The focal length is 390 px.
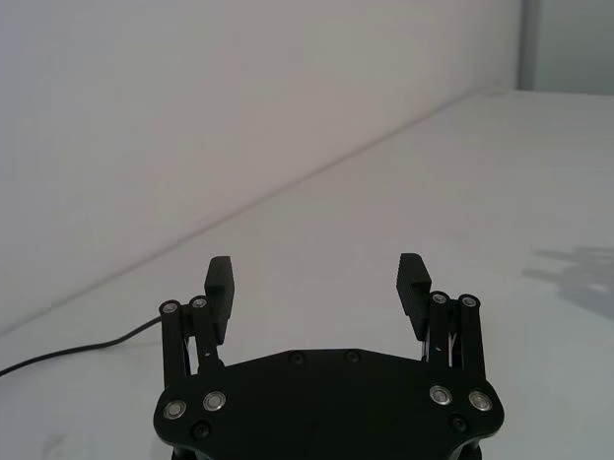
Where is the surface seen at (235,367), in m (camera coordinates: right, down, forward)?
(-0.022, 0.042, 0.117)

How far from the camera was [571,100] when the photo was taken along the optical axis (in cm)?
66.8

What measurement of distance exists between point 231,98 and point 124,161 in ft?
0.501

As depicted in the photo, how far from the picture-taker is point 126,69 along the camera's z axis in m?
0.409

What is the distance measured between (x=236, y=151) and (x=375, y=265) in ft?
0.811

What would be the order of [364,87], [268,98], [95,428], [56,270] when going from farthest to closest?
[364,87] → [268,98] → [56,270] → [95,428]

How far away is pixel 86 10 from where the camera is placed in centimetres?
37.2

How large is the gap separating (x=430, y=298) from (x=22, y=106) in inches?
16.19

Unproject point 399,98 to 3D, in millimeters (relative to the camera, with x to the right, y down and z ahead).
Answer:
(162, -230, 680)

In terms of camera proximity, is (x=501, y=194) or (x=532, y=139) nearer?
(x=501, y=194)

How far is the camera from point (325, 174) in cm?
61.2

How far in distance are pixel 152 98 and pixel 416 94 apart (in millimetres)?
470

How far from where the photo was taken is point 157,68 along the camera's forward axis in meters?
0.426

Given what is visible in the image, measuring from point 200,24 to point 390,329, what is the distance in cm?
39.0

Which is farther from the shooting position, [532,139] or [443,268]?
[532,139]

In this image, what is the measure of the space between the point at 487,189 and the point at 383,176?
14.7 cm

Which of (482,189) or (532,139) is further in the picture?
(532,139)

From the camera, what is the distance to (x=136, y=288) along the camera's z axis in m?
0.454

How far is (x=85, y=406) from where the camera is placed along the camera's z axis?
1.041ft

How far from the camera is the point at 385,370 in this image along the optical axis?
0.378ft

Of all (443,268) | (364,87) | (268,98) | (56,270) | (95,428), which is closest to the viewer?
(95,428)

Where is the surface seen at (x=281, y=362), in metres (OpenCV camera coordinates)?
(-0.008, 0.041, 0.118)

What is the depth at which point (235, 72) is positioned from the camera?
48.3cm
